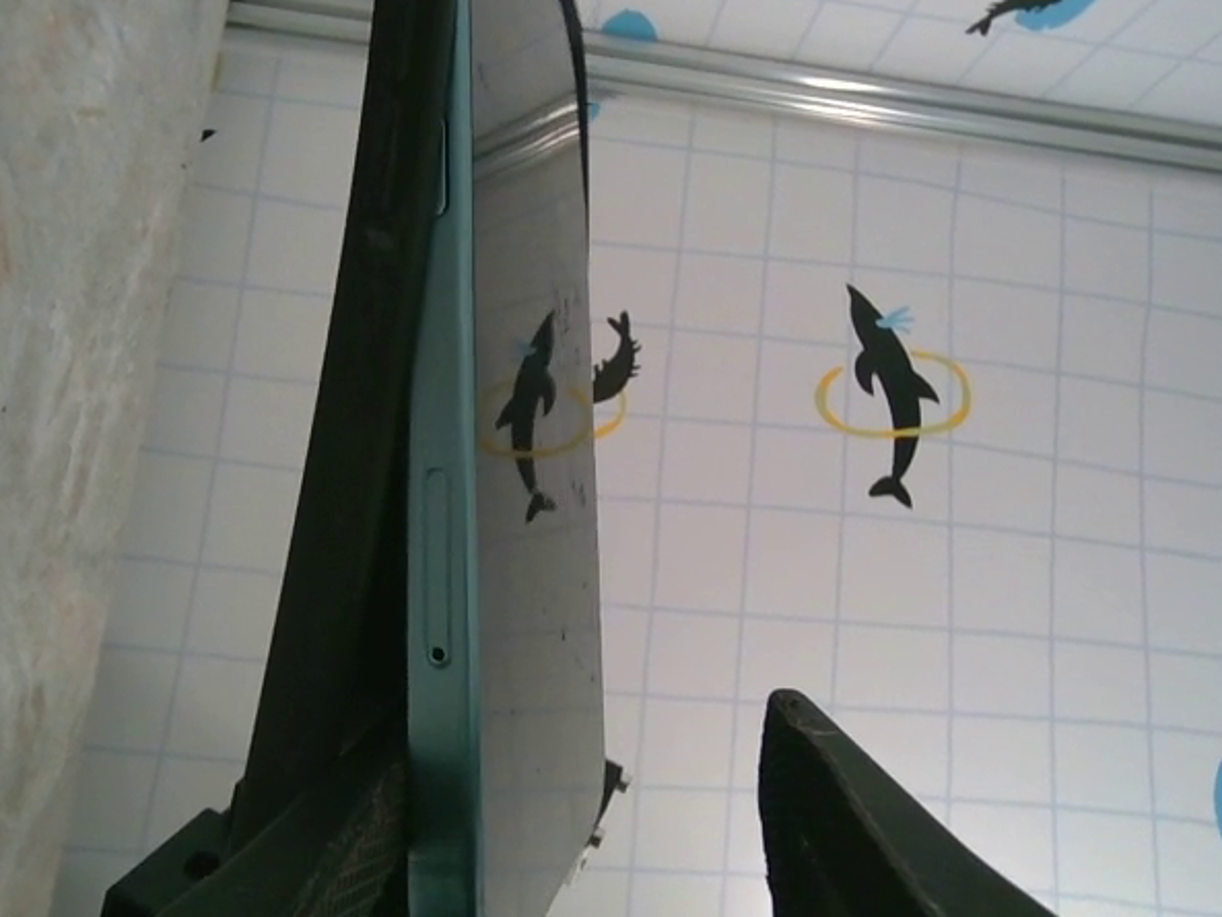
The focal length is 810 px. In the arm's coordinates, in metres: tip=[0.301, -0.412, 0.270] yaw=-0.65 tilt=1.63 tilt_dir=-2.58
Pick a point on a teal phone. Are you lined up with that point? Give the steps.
Teal phone: pixel (520, 580)
Going straight down, the gripper lands at: (495, 731)
Gap right in the picture ≈ 0.005 m
Gap up in the picture ≈ -0.018 m, ignoring height (the point only appears above the landing spot because of the viewpoint)
Picture right, in the arm's axes = (cos(yaw), sin(yaw)) = (cos(-0.65), sin(-0.65)) = (0.796, -0.605)
Picture up, in the arm's axes = (-sin(yaw), cos(yaw)) = (0.605, 0.796)
Move = gap right × picture right + gap up × picture up = 0.005 × (0.796, -0.605) + (-0.018) × (0.605, 0.796) = (-0.007, -0.017) m
Target = tip + move = (0.301, -0.412) + (-0.007, -0.017) = (0.294, -0.429) m
Distance to move = √((-0.007)² + (-0.017)²) = 0.018 m
Lined up (within 0.02 m)? 0.018 < 0.02, so yes
